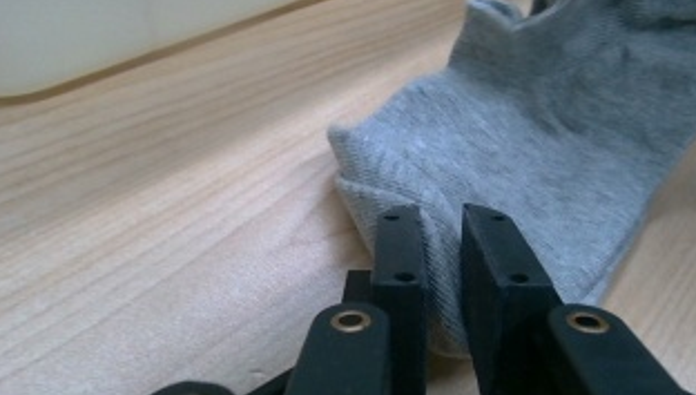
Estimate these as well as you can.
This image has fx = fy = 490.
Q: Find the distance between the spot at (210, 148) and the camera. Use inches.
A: approx. 5.5 in
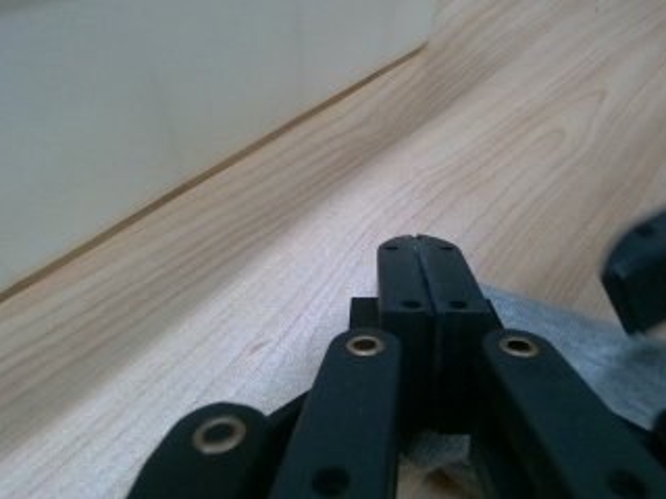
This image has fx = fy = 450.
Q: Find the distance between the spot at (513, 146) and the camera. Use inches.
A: approx. 7.3 in
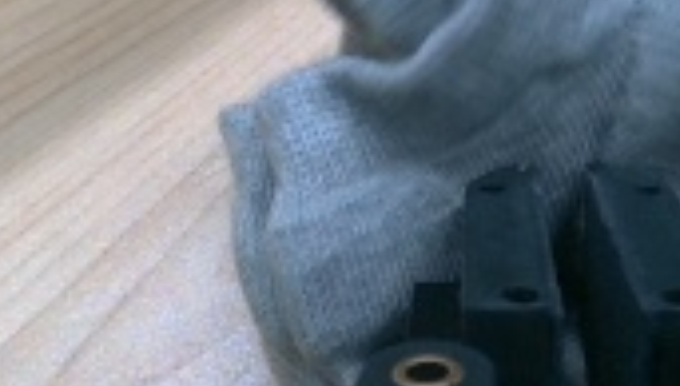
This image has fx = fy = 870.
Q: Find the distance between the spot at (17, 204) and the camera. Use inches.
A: approx. 5.4 in
